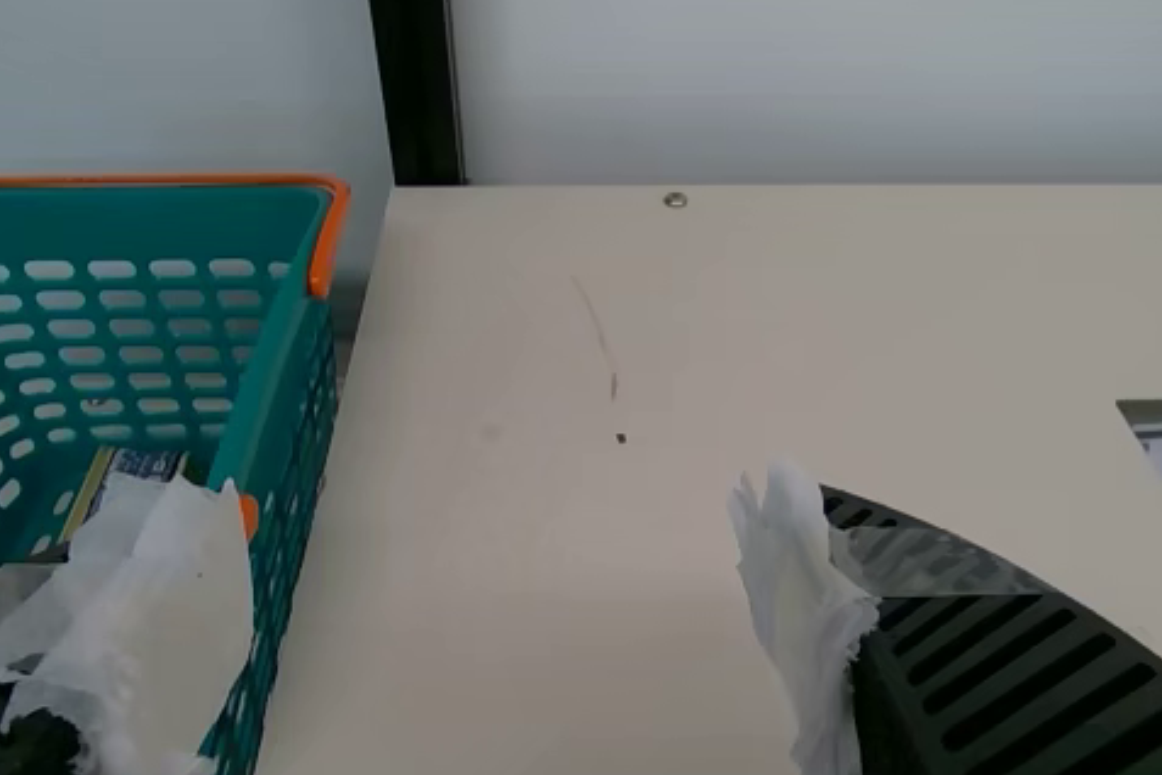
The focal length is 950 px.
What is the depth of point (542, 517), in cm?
39.7
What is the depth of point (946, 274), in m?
0.514
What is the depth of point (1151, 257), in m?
0.524
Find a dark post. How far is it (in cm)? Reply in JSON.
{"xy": [417, 69], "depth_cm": 54.2}
